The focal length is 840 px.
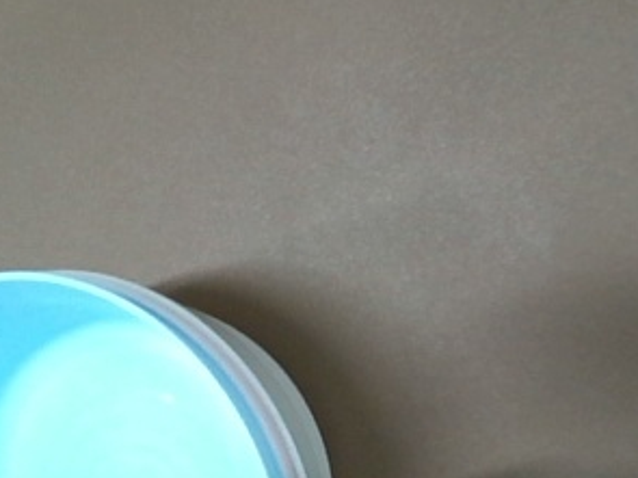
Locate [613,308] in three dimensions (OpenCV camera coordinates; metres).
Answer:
(0.070, 0.017, 0.197)

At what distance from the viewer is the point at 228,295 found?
0.231 meters

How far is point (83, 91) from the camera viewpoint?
0.250 m

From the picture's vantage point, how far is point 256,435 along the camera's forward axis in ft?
0.531

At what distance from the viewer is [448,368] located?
21.0cm

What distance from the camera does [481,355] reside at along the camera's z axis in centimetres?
20.7

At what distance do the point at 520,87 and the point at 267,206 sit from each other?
0.073m

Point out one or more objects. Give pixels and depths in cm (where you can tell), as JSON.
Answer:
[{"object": "blue bowl", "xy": [29, 470], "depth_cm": 22.6}, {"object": "white bowl", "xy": [299, 448]}]

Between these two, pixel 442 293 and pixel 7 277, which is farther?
pixel 442 293

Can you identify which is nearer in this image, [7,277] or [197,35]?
[7,277]

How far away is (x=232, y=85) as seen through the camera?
23.4 centimetres

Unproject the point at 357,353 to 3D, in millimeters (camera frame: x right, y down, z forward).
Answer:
(10, 30, 218)

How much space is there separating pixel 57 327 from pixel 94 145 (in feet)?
0.194

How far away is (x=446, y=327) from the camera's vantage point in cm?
21.1

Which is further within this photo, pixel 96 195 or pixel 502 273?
pixel 96 195

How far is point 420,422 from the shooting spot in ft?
0.694

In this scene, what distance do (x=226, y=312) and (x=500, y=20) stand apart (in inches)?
4.15

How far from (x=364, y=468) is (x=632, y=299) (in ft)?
0.261
